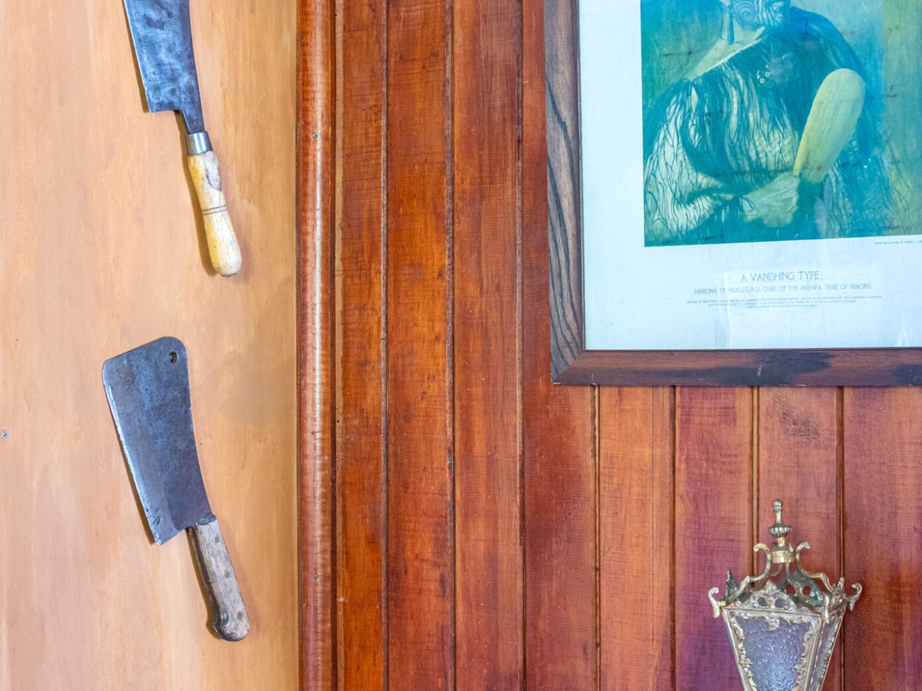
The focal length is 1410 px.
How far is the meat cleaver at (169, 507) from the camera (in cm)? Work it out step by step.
Edge pixels: (153, 340), (224, 639)
Physical size ≈ 32.2 cm
Apparent size = √((224 - 153)² + (639 - 340)²) = 307 px
Depth = focal length · physical size / apparent size = 1410 · 32.2 / 307 = 147.9 cm
